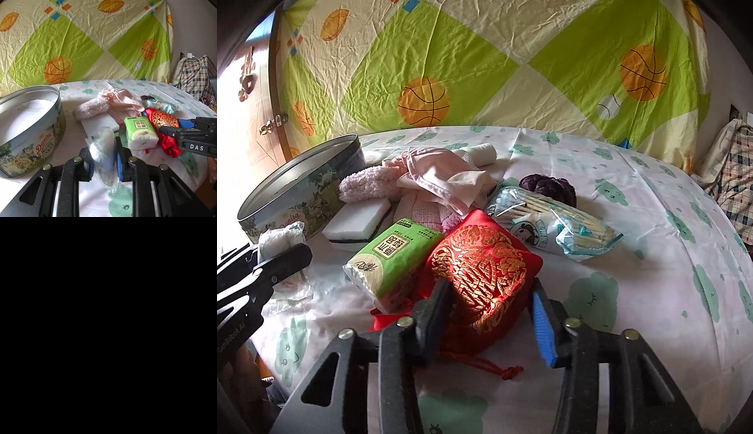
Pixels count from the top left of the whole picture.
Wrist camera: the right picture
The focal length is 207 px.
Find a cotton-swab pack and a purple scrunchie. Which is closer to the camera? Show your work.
Cotton-swab pack: at (552, 224), depth ≈ 14.3 cm
Purple scrunchie: at (548, 187), depth ≈ 18.4 cm
Compare the depths: 14.3 < 18.4
Closer to the camera: cotton-swab pack
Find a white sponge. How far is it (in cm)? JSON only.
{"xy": [358, 224], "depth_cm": 15.4}
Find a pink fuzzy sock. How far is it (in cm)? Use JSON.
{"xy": [365, 186], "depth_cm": 16.9}
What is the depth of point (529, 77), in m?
0.36
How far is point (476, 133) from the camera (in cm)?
43.2
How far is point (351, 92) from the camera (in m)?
0.40
